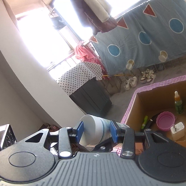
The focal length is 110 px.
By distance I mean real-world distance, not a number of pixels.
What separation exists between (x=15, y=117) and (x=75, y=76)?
976 mm

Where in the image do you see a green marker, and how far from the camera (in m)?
(144,123), 0.366 m

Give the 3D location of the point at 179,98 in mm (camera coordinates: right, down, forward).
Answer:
(277, 14, 264)

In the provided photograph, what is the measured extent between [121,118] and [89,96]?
1.498ft

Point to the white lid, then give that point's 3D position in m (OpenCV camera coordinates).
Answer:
[92,127], at (0.000, 0.044, 0.132)

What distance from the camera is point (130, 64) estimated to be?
1582 mm

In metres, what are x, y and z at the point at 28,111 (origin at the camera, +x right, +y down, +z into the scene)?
(-0.881, 0.243, 1.252)

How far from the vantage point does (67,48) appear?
2.01 metres

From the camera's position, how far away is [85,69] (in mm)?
1267

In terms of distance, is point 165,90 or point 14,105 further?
point 14,105

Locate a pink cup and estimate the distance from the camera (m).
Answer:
(165, 121), 0.304 m

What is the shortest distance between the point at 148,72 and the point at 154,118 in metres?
1.29

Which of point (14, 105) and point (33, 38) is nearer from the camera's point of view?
point (14, 105)

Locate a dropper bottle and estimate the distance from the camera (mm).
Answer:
[178, 104], 271 mm

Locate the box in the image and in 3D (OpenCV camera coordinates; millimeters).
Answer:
(132, 113), at (130, 67, 336)

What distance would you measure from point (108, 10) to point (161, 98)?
98.2 cm

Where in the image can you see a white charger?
(177, 130)

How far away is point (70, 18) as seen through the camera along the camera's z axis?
5.827 ft

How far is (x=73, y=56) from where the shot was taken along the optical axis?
1952 mm

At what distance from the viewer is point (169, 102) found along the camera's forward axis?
328mm

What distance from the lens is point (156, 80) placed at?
1.28 m

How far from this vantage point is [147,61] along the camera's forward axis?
1.39 m
